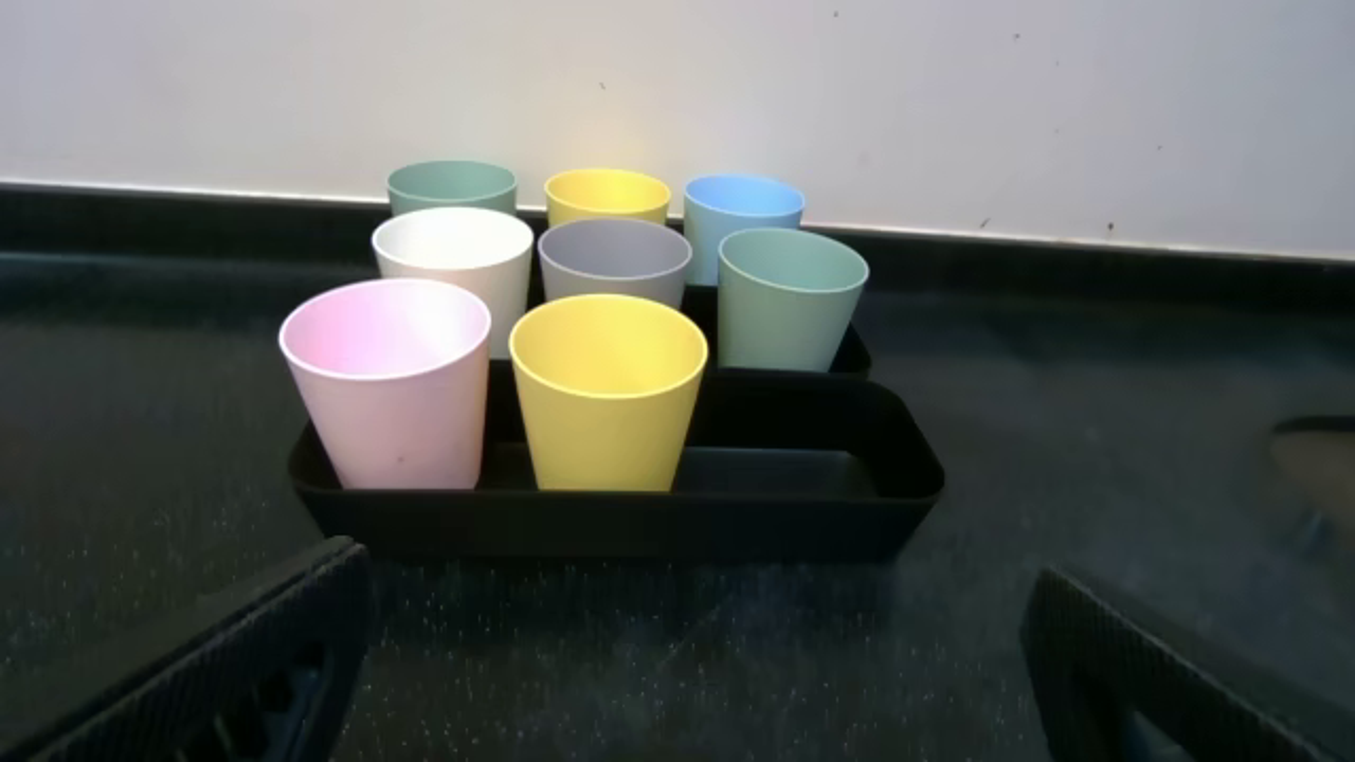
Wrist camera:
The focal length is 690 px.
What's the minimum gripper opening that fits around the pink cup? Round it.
0.06 metres
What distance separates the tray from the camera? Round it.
0.33 metres
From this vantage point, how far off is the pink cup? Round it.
0.23 metres
